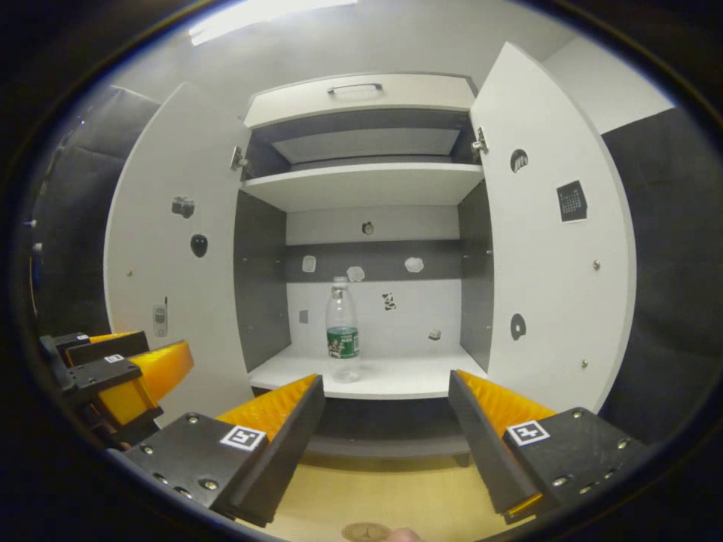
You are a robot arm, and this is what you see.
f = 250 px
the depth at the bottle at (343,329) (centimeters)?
approx. 44.9cm
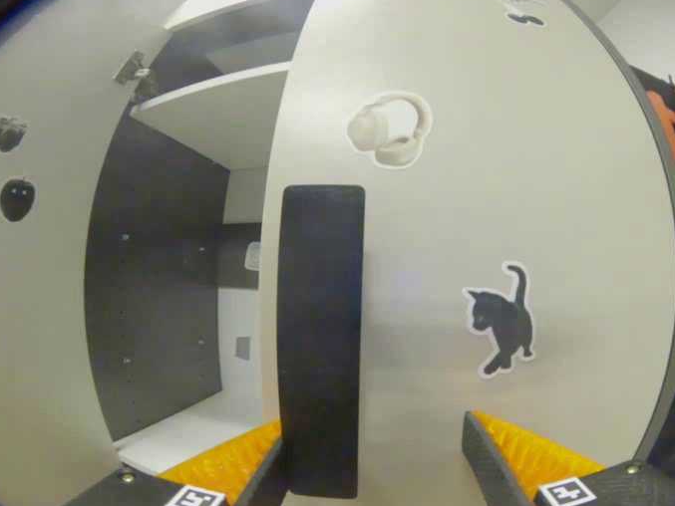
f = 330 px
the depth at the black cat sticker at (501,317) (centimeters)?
approx. 13.8cm
